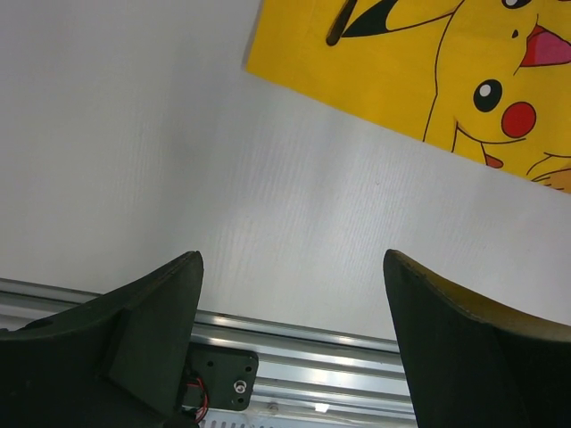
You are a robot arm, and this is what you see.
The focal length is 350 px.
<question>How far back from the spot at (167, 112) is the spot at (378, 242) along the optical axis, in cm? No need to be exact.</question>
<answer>6</answer>
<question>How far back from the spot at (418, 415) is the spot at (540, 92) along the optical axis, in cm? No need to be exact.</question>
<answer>22</answer>
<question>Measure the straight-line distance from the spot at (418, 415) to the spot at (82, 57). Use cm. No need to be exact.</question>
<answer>33</answer>
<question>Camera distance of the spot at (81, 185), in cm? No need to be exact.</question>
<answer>31</answer>
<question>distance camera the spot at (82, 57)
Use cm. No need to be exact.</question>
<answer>28</answer>
